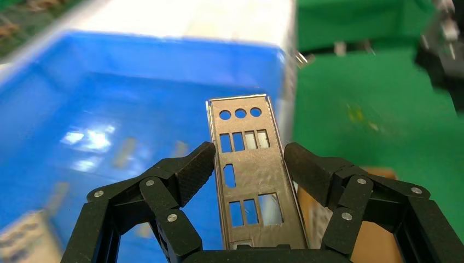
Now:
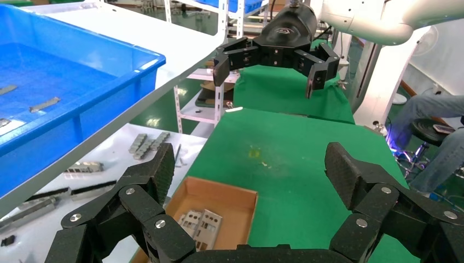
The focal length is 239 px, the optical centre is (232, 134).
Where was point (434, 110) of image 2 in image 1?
out of view
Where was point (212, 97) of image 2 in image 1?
hidden
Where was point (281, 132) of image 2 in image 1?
[377, 79]
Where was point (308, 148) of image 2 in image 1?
[421, 93]
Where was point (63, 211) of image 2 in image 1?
hidden
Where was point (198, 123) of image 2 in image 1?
hidden
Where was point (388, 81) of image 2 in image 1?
out of view
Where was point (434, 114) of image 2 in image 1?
out of view
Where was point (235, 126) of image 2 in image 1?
[318, 83]
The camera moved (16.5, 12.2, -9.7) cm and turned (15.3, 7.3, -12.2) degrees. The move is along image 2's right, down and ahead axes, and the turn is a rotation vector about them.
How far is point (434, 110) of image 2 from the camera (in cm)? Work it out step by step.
Same point in image 1: out of view, so can't triangulate
Depth by eye ≈ 180.7 cm
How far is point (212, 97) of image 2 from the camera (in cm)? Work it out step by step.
Same point in image 1: hidden, so can't triangulate
Depth by eye ≈ 207.9 cm
